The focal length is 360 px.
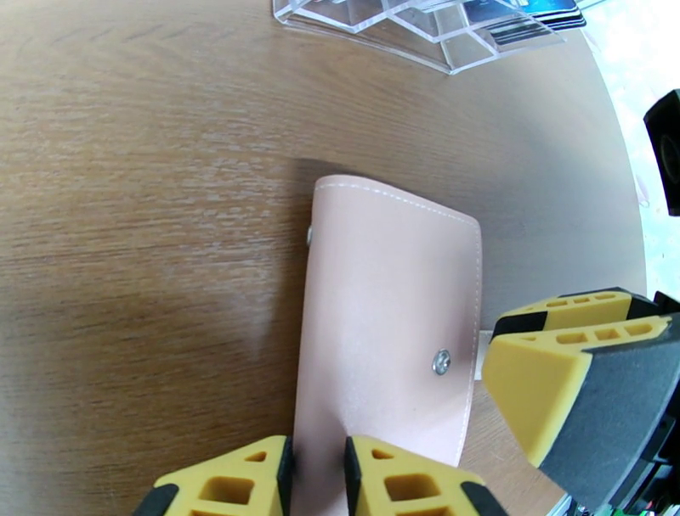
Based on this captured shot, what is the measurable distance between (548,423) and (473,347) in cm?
5.6

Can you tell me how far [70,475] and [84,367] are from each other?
0.035m

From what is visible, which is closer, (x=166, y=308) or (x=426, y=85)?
(x=166, y=308)

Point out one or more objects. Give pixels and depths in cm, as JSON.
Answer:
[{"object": "snap", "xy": [440, 362], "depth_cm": 11.6}, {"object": "credit cards", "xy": [535, 17], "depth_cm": 9.9}, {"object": "card holder", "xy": [387, 322], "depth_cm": 10.5}]

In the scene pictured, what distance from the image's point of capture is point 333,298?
98 millimetres

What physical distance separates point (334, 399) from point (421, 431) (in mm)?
40

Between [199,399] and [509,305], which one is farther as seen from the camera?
[509,305]

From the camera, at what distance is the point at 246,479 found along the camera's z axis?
0.219 ft

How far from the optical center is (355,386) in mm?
99

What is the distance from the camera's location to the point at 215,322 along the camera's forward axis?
0.092 m

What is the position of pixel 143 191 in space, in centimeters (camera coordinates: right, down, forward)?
(-4.8, -2.0, 8.4)

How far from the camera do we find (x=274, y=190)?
10.2 centimetres

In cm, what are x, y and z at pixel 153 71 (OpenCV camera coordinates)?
(-5.2, -5.9, 8.5)

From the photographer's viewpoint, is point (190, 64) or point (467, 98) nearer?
point (190, 64)

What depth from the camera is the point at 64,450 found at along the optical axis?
0.067 metres

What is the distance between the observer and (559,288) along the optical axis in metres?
0.185

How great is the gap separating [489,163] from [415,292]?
89 mm

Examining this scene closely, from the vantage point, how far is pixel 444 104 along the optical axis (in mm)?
143
